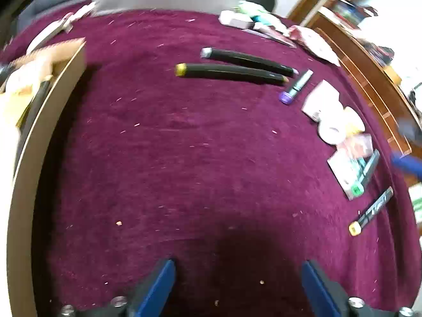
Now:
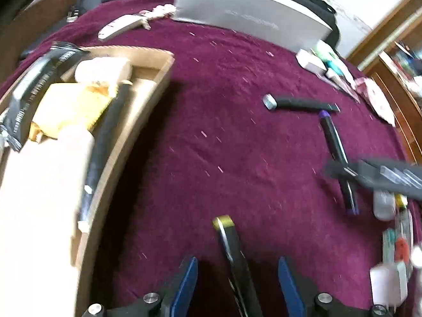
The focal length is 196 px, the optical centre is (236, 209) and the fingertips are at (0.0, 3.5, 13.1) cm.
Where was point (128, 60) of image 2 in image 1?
[47, 59]
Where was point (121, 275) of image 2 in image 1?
[52, 252]
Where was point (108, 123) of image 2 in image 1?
[31, 115]
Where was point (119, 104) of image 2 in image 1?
[41, 96]
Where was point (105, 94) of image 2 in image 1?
[29, 93]
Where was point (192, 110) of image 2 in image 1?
[107, 83]
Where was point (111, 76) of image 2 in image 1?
[33, 76]
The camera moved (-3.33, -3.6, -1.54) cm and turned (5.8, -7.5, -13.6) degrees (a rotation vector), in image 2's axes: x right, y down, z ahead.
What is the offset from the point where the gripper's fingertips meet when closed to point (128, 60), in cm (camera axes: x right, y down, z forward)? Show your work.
Same point in image 1: (47, 59)
Lens distortion: too large to triangulate
Estimated depth ≈ 13.2 cm
Right of the camera ≈ -10.8 cm
Down from the camera ≈ -15.0 cm
Offset = (right, down, depth) - fingertips = (-10.8, -15.0, 13.2) - (0.0, 3.5, 13.1) = (-10.8, -18.5, 0.1) cm
Between the fingers? no
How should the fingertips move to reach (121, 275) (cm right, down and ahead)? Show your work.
Same point in image 1: (52, 252)
Lens distortion: too large to triangulate
Estimated depth ≈ 11.4 cm
Right of the camera ≈ -8.0 cm
Down from the camera ≈ 4.6 cm
Offset = (right, down, depth) - fingertips = (-8.0, 4.6, 11.4) - (0.0, 3.5, 13.1) = (-8.0, 1.1, -1.7) cm
Between the fingers? no
